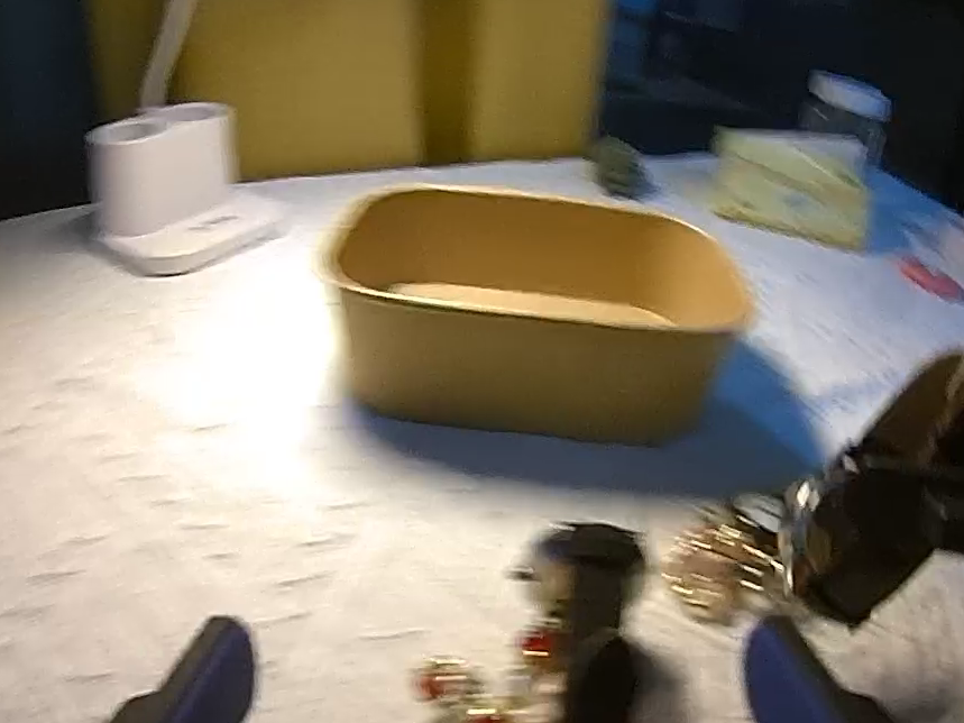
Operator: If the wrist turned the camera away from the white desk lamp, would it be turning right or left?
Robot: right
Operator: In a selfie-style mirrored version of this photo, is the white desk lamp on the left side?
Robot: no
